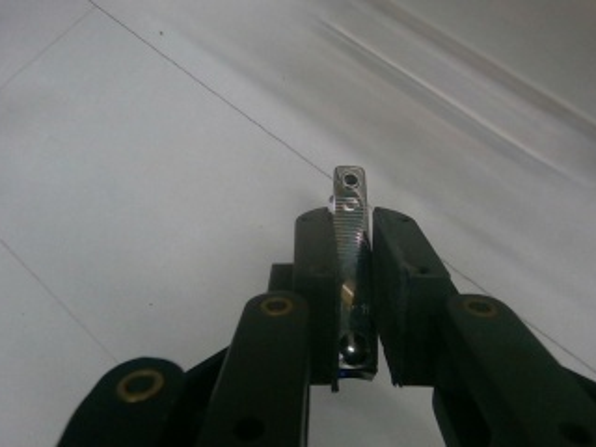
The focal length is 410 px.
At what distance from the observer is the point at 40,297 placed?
0.141 metres

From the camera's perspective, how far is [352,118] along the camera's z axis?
0.151m

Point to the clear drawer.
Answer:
[574, 64]

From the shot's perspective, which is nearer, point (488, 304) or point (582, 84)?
point (488, 304)

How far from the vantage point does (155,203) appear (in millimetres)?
148

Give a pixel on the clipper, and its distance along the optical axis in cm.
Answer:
[349,231], 9.3 cm

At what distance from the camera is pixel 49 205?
0.151 meters

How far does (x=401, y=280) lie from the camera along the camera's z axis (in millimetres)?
75

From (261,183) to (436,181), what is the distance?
62 millimetres

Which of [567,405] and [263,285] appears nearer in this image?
[567,405]

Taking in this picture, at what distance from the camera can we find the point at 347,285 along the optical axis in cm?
9.0

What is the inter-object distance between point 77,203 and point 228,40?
0.088m

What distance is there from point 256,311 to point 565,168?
0.408 feet

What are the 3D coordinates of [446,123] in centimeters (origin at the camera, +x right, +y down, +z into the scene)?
(5.4, -3.7, 14.6)

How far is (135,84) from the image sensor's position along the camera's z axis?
0.165 meters

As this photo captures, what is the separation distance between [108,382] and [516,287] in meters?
0.118

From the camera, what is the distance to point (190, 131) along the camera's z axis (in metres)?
0.156

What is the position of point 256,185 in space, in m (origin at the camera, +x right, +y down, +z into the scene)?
(-0.015, -0.014, 0.146)

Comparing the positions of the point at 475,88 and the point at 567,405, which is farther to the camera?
the point at 475,88
